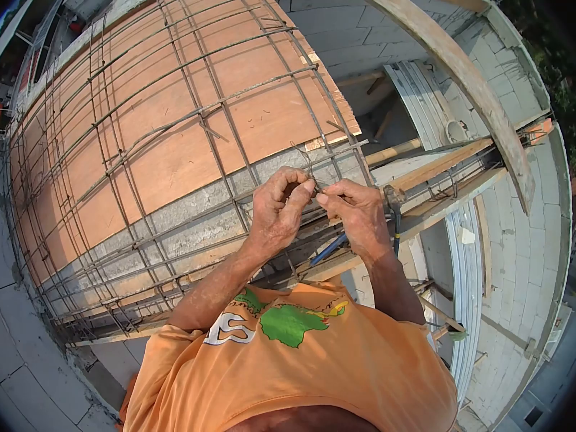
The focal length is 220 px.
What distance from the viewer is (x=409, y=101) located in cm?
144.5

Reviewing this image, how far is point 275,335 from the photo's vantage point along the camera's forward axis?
0.224 m

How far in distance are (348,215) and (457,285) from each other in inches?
89.39

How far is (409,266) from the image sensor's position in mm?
3541

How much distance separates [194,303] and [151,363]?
11.9 cm

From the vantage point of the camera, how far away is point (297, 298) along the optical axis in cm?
36.3

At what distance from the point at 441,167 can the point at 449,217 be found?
1.582 metres

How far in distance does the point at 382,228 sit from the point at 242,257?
18.6 cm

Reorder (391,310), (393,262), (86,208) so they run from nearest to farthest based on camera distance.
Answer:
(393,262)
(391,310)
(86,208)

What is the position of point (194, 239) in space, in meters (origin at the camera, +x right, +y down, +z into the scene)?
(-0.174, 0.045, 0.388)

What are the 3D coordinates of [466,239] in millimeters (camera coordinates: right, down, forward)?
(1612, 208, 1486)

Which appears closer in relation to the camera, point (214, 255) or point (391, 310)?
point (391, 310)

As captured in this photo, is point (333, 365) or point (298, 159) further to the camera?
point (298, 159)

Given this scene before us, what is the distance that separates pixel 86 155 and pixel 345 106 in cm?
60.9

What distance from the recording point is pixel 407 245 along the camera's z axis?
3.419 m

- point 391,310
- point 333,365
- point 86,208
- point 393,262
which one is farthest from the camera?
point 86,208

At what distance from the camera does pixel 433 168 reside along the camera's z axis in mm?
411

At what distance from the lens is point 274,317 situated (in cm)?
26.5

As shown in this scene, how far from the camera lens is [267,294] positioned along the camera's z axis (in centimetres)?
38.4

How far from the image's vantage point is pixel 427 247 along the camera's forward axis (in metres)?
3.421

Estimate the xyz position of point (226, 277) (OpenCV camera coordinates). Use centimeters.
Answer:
(-8.6, 8.7, 29.4)

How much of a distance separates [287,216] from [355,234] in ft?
0.287

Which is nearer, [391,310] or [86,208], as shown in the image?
[391,310]
